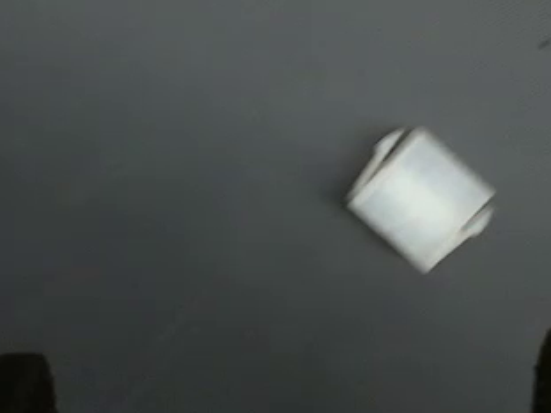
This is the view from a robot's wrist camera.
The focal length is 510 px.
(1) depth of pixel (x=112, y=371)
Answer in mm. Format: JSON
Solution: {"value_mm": 209}
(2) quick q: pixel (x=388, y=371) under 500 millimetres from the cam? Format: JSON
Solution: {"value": true}
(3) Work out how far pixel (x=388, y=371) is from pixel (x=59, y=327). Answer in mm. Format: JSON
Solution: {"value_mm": 158}
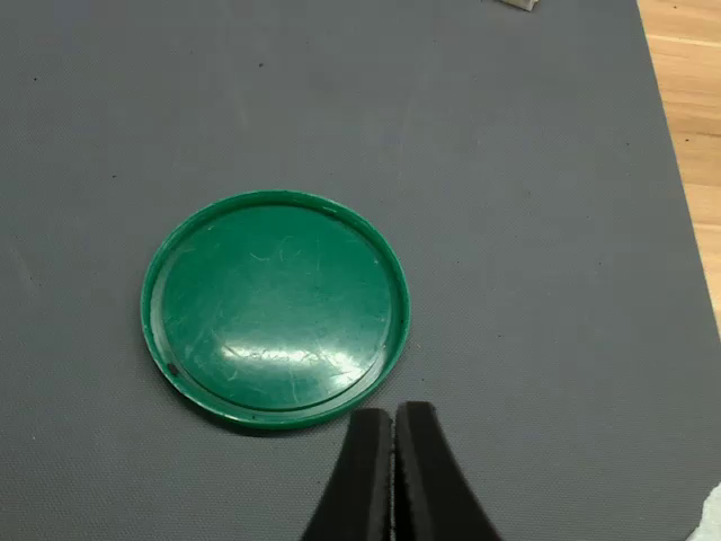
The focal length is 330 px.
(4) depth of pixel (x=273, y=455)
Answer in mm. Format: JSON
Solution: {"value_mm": 140}
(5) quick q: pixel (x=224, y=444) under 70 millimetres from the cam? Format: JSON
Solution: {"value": false}
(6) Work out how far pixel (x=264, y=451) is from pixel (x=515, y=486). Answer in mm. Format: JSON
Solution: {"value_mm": 164}
